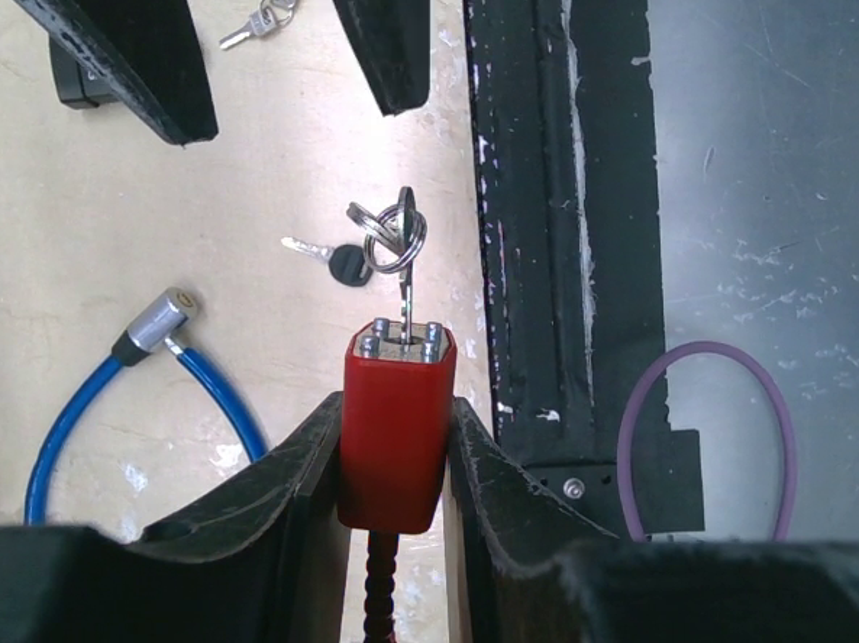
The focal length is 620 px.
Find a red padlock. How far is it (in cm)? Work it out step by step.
Pixel: (399, 370)
Edge pixels: (386, 532), (402, 336)
Apparent size = √((402 − 386)² + (532 − 336)²) = 197 px
Real size ≈ 3.3 cm
Distance from the camera = focal length × real size / apparent size = 620 × 3.3 / 197 = 10.4 cm
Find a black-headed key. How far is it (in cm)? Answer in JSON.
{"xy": [344, 258], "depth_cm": 40.5}
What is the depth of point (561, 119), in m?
0.39
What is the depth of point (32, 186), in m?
0.42
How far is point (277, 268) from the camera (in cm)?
41.4
